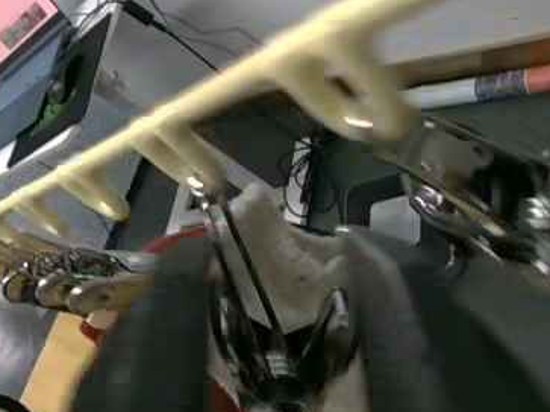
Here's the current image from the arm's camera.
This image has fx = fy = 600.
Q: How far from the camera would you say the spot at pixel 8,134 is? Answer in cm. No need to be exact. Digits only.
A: 118
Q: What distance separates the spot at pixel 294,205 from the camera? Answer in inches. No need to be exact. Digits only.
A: 54
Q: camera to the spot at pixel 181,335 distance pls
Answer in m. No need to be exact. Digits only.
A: 0.08
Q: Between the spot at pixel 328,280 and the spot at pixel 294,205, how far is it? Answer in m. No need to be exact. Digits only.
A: 1.27
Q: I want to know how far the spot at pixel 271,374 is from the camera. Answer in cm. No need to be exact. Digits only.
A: 10
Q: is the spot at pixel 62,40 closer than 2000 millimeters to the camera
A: Yes.
